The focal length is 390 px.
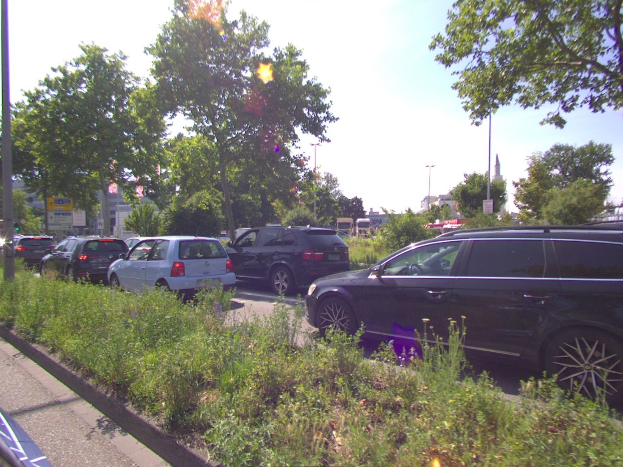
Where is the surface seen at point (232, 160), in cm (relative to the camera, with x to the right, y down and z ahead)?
(-374, -331, 1830)

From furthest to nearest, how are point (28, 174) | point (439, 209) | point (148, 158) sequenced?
point (439, 209), point (28, 174), point (148, 158)

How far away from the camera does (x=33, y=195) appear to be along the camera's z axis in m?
37.4

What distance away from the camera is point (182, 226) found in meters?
34.1

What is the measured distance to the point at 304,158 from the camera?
1817 centimetres

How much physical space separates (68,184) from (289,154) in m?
28.0

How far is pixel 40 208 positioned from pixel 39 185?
222 cm

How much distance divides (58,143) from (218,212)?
1375 cm

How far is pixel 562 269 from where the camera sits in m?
3.50

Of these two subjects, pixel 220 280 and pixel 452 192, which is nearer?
pixel 220 280

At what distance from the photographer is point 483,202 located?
116 feet

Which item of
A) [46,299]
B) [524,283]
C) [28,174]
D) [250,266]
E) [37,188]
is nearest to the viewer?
[524,283]

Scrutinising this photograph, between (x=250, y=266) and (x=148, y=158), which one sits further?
(x=148, y=158)

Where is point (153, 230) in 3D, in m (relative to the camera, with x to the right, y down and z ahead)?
(-16.64, -0.28, 41.23)

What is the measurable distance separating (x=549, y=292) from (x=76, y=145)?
29.2 meters

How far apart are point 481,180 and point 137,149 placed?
1209 inches

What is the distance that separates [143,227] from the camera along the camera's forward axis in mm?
41016

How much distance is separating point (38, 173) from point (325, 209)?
3300 centimetres

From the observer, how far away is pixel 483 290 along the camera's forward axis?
3.75 m

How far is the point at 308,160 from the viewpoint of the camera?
1821cm

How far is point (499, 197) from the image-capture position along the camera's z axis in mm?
38207

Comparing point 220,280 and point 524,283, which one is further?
point 220,280

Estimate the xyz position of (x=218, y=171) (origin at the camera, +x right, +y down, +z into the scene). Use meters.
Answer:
(-4.75, -3.08, 19.82)
